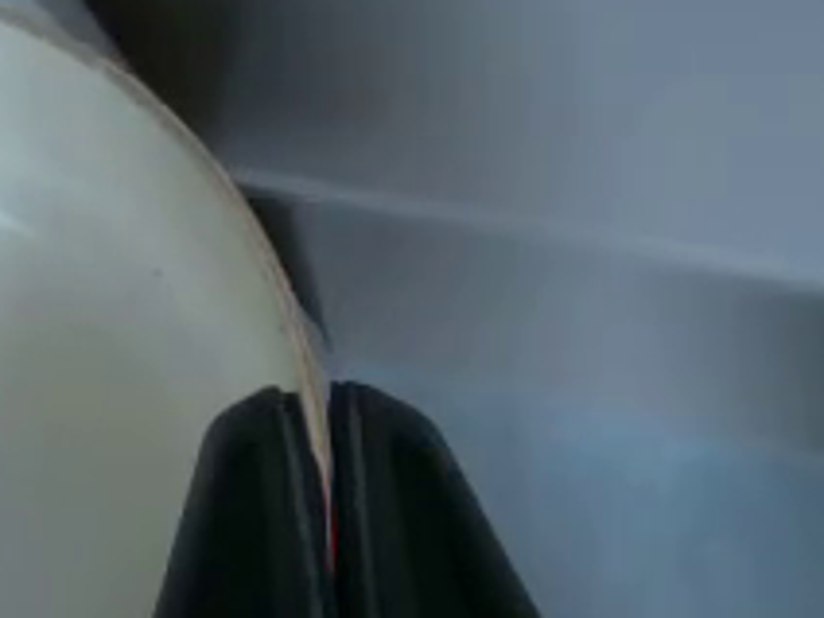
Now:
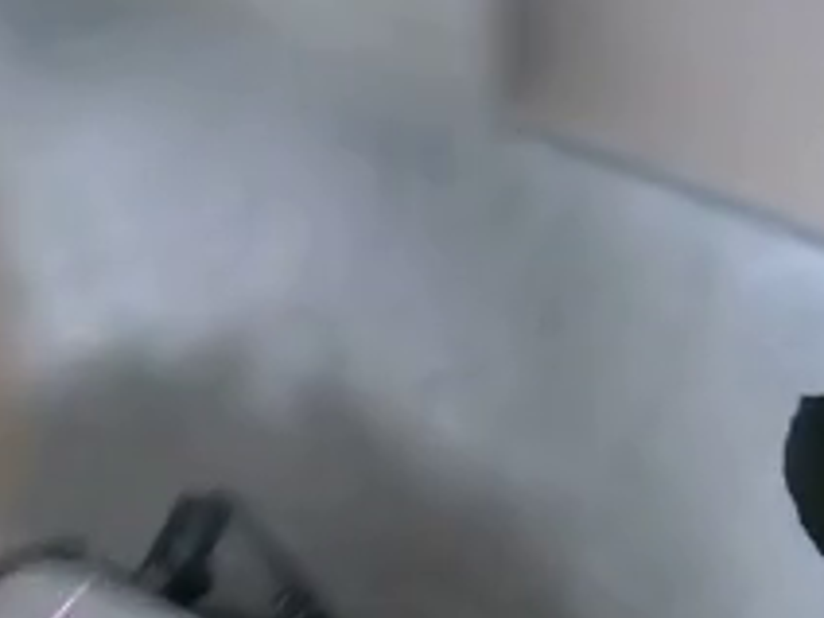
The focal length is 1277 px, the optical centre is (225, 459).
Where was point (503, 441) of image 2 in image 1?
hidden
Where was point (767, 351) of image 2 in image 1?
[571, 496]
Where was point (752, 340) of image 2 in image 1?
[558, 489]
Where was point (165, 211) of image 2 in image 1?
hidden
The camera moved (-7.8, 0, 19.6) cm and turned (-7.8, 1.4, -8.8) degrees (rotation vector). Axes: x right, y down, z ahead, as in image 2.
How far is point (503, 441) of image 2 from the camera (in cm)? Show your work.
Same point in image 1: hidden, so can't triangulate
Depth ≈ 75.0 cm
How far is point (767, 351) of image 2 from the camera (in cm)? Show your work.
Same point in image 1: (571, 496)
Lens distortion: small
Corrected for the turn = (571, 496) rotated by (7.8, -1.4, 8.8) degrees = (542, 373)
Parallax in x = 542 - 767 = -225 px
Pixels from centre = 542 - 225 = 317 px
Depth = (focal length · move right - pixels from centre · move ahead) / parallax = (1277 · (-7.8) - 317 · 19.6) / (-225) = (-9960.6 - 6213.2) / (-225) = -16173.8 / (-225) = 71.9 cm
